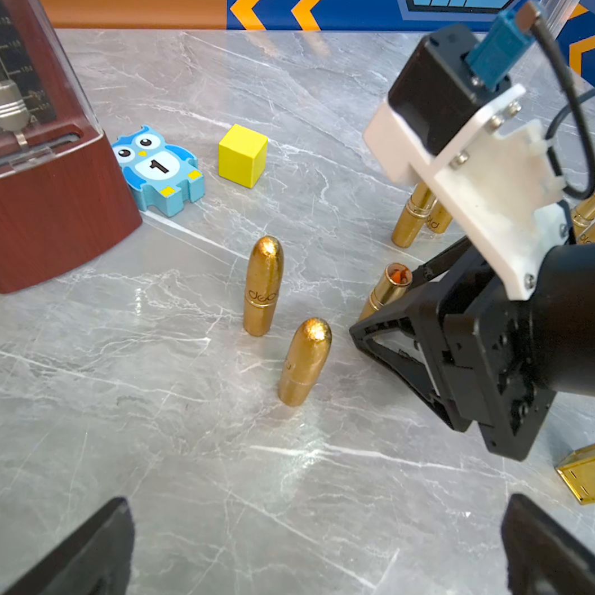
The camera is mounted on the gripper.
Q: lateral offset of the yellow cube at 244,146 from the end effector's fingertips. Measure in mm. A rough figure will do. Answer in JSON. Use signs: + is right.
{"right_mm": -59}
how to center the jaws on the owl block at 161,172? left or right, up or down, how much
Measure in mm. A rough figure will do. Answer in JSON. Use signs: + is right and down.
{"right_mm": -114, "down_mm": -41}
vertical gripper-frame offset to the yellow cube at 244,146 (mm)? A rough figure will do. Answer in JSON. Use signs: + is down.
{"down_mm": -55}
